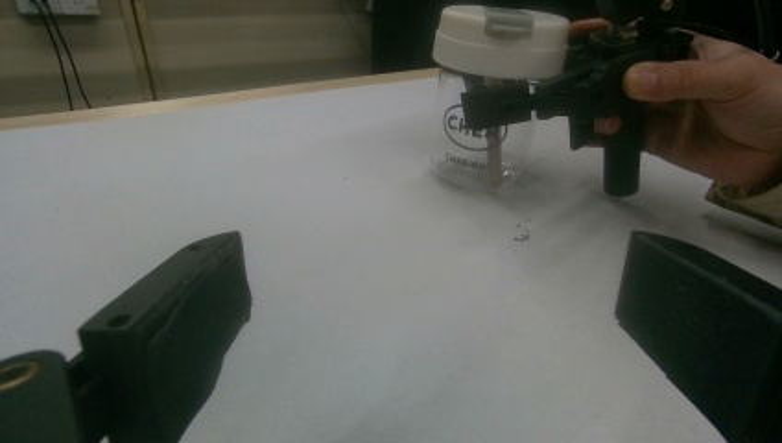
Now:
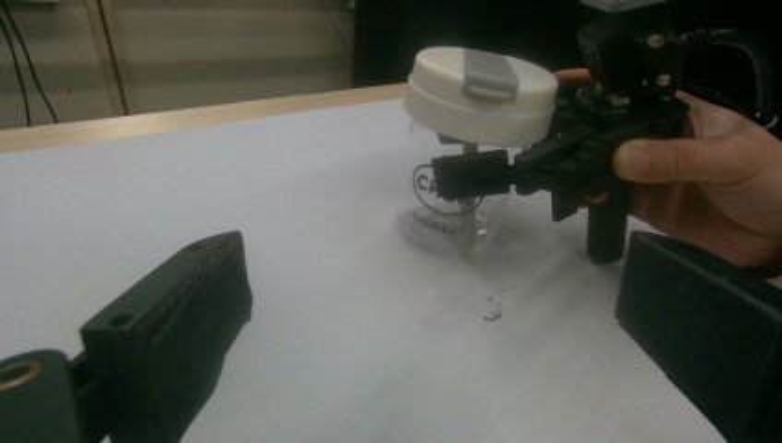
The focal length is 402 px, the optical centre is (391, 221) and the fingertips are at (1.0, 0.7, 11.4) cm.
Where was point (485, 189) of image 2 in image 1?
[510, 117]
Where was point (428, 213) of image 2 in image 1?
[459, 150]
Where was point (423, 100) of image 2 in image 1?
[450, 45]
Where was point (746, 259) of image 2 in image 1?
[747, 177]
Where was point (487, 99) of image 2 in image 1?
[506, 35]
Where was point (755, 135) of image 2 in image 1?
[755, 57]
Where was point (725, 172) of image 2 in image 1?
[727, 87]
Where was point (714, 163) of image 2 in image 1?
[716, 78]
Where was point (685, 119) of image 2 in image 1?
[689, 47]
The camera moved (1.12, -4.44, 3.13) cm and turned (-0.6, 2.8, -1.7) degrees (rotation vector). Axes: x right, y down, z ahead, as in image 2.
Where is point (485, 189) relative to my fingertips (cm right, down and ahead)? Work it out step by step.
Same point in image 1: (510, 117)
Lens distortion: small
With the camera's turn undone = (510, 117) rotated by (0.6, -2.8, 1.7) degrees = (492, 117)
Parallax in y = 117 - 189 = -72 px
Pixels from centre = 117 - 221 = -104 px
Depth = (focal length * move down - pixels from centre * move ahead) / parallax = (402 * (-4.44) - (-104) * 3.13) / (-72) = (-1784.88 - (-325.52)) / (-72) = -1459.36 / (-72) = 20.3 cm
Right of the camera = (x - centre x) * depth / focal length = (485 - 391) * 20.3 / 402 = 4.7 cm
Down from the camera = (y - centre y) * depth / focal length = (189 - 221) * 20.3 / 402 = -1.6 cm
From the fingertips = (right, down, depth) - fingertips = (4.7, -1.6, 20.3) - (1.0, 0.7, 11.4) = (3.7, -2.3, 8.9) cm
If I closed now, would that point be between the fingertips? no
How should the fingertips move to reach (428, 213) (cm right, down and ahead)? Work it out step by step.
Same point in image 1: (459, 150)
Lens distortion: small
With the camera's turn undone = (459, 150) rotated by (0.6, -2.8, 1.7) degrees = (441, 148)
Parallax in y = 148 - 213 = -65 px
Pixels from centre = 148 - 221 = -73 px
Depth = (focal length * move down - pixels from centre * move ahead) / parallax = (402 * (-4.44) - (-73) * 3.13) / (-65) = (-1784.88 - (-228.49)) / (-65) = -1556.39 / (-65) = 23.9 cm
Right of the camera = (x - centre x) * depth / focal length = (428 - 391) * 23.9 / 402 = 2.2 cm
Down from the camera = (y - centre y) * depth / focal length = (213 - 221) * 23.9 / 402 = -0.5 cm
From the fingertips = (right, down, depth) - fingertips = (2.2, -0.5, 23.9) - (1.0, 0.7, 11.4) = (1.2, -1.2, 12.5) cm
If I closed now, would that point be between the fingertips? no
